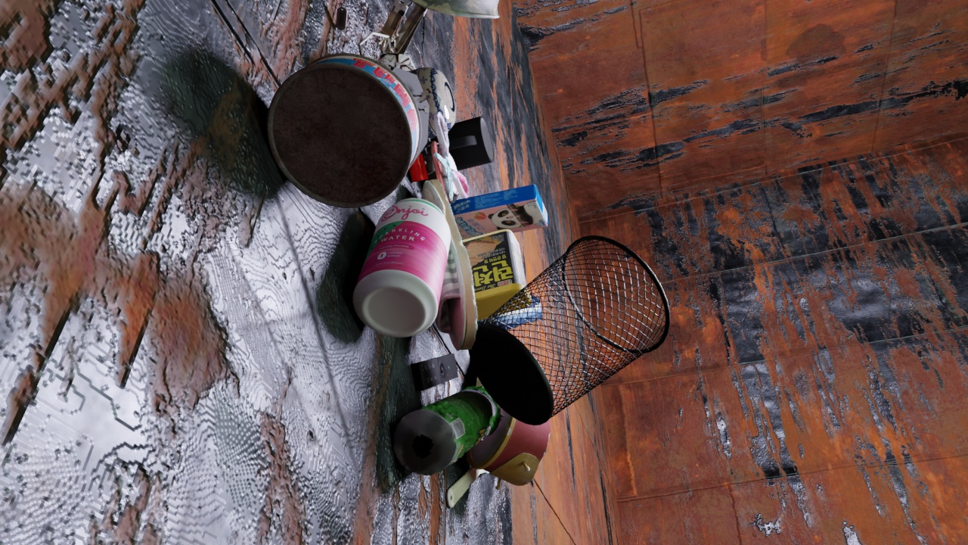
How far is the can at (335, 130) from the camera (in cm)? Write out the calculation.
Edge pixels: (344, 53), (344, 207)
Real span across the line of sight ≈ 13.8 cm
Apparent span = 207 − 53 = 154 px
Focal length ≈ 690 px
Distance = focal length × real span / apparent span = 690 × 13.8 / 154 = 61.8 cm
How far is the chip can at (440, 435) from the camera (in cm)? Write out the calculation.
Edge pixels: (397, 459), (491, 397)
Real span across the line of sight ≈ 13.6 cm
Apparent span = √((491 − 397)² + (459 − 397)²) = 113 px
Distance = focal length × real span / apparent span = 690 × 13.6 / 113 = 83.0 cm
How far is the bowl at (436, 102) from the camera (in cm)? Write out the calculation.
Edge pixels: (423, 66), (449, 129)
Real span across the line of sight ≈ 10.6 cm
Apparent span = √((449 − 423)² + (129 − 66)²) = 68 px
Distance = focal length × real span / apparent span = 690 × 10.6 / 68 = 107.6 cm
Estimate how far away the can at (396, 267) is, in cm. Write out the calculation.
Edge pixels: (418, 198), (390, 336)
Real span across the line of sight ≈ 15.6 cm
Apparent span = √((418 − 390)² + (336 − 198)²) = 141 px
Distance = focal length × real span / apparent span = 690 × 15.6 / 141 = 76.3 cm
